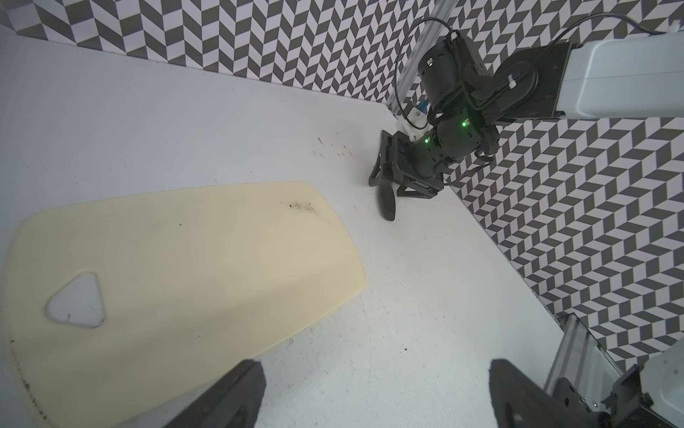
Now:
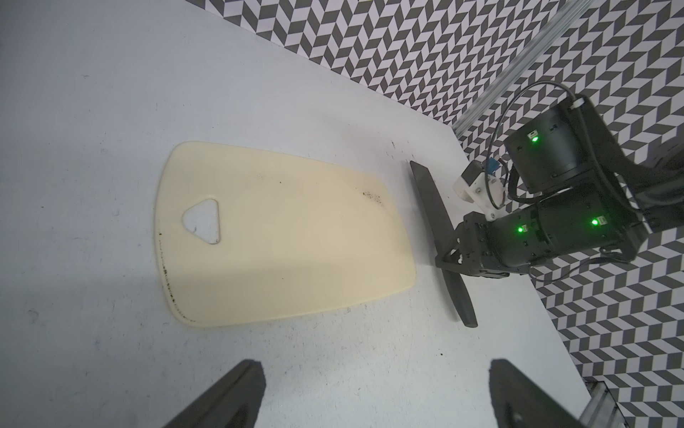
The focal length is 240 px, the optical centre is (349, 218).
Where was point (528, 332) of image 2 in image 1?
[492, 287]
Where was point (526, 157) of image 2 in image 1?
moved
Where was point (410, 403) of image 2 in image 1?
[378, 415]
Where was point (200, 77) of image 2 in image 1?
[51, 125]
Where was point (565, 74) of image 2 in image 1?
[476, 24]
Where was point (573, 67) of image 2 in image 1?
[481, 16]
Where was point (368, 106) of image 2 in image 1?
[287, 103]
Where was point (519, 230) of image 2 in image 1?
moved
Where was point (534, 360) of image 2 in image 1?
[502, 313]
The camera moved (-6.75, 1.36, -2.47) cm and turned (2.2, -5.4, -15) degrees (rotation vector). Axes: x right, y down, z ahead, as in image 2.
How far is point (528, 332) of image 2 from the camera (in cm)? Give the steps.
Same point in image 1: (492, 287)
Lens distortion: small, but non-square pixels can throw off triangulation
Depth: about 47.3 cm
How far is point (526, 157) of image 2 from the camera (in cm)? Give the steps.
Same point in image 1: it moved, so can't triangulate
Depth: about 23.4 cm
